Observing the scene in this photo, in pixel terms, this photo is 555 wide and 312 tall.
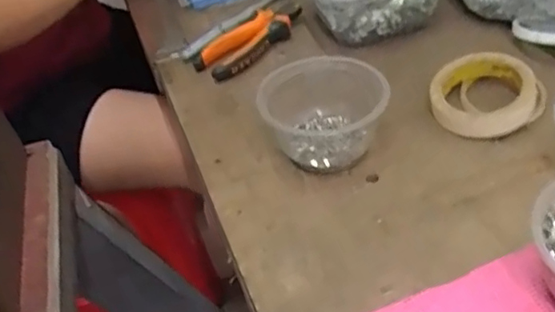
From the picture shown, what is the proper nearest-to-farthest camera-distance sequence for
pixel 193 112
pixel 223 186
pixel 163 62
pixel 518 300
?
1. pixel 518 300
2. pixel 223 186
3. pixel 193 112
4. pixel 163 62

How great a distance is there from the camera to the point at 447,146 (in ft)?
1.855

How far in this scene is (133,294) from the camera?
0.865 meters

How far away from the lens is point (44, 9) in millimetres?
807

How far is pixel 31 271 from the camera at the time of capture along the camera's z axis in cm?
57.5

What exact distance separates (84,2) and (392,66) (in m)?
0.435

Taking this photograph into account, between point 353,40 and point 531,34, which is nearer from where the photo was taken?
point 531,34

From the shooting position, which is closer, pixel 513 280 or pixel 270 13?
pixel 513 280

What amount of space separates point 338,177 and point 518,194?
15.8 cm

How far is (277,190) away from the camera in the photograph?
0.552 meters

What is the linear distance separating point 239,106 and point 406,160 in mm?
175

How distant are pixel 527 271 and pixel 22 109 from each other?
800 mm

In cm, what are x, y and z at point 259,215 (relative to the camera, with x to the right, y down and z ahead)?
(-1.4, 5.2, 53.2)

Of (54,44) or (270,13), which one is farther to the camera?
(54,44)

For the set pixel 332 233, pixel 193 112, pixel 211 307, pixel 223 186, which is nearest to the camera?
pixel 332 233

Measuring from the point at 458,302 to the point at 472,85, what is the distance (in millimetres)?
263

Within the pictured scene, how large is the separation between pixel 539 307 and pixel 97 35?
0.796 metres

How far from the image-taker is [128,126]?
0.811m

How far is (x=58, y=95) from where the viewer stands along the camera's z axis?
3.361 feet

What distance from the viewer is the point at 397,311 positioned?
0.420 meters

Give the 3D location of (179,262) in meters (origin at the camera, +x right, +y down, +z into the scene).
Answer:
(-0.182, 0.202, 1.176)

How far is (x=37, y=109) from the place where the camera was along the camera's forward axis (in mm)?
1002

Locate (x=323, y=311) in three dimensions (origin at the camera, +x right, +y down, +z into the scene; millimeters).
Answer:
(35, 117, 456)
